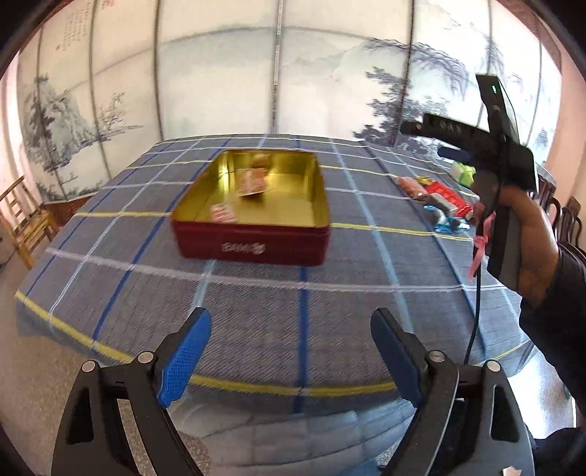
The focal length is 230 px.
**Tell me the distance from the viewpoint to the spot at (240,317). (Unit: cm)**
roughly 19.7 cm

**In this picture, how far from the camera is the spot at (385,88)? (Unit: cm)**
roughly 65.3 cm

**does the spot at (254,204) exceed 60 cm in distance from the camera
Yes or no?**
no

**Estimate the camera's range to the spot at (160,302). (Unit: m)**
roughly 0.197 m

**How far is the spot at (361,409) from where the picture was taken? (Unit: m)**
roughly 0.164 m

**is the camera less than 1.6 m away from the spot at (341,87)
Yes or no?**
yes

